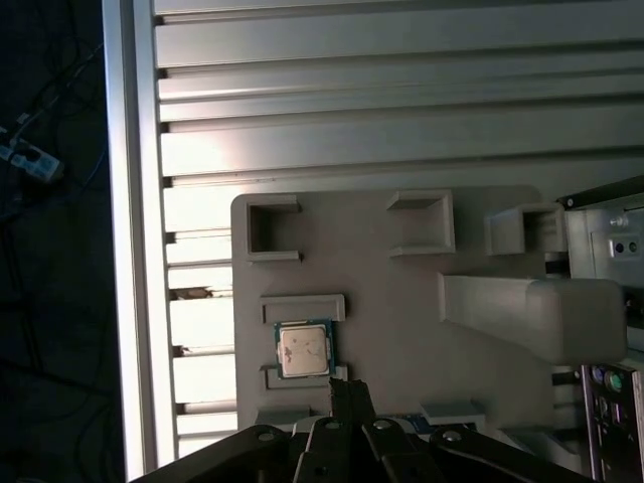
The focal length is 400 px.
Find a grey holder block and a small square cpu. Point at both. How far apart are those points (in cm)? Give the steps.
Grey holder block: at (298, 307), depth ≈ 26.4 cm
Small square cpu: at (305, 341), depth ≈ 25.9 cm
Offset in the image plane ≈ 2.2 cm
Depth offset = 26.4 - 25.9 = 0.5 cm
Total distance = sqrt(offset in the image plane^2 + depth offset^2) = sqrt(2.2^2 + 0.5^2) = 2.3 cm
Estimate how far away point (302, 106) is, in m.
0.29
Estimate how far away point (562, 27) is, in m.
0.29
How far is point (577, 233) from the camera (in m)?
0.28
